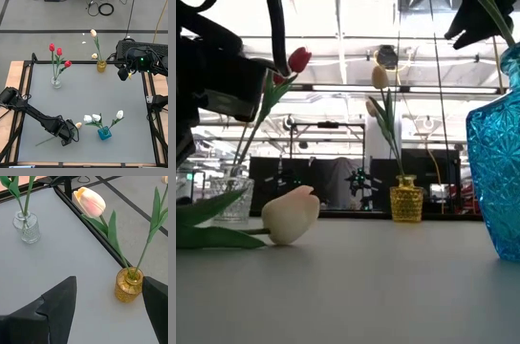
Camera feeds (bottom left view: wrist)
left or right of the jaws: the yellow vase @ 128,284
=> Looks like right.
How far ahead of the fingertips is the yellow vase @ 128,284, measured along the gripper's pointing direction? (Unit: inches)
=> Approximately 9.1 inches.
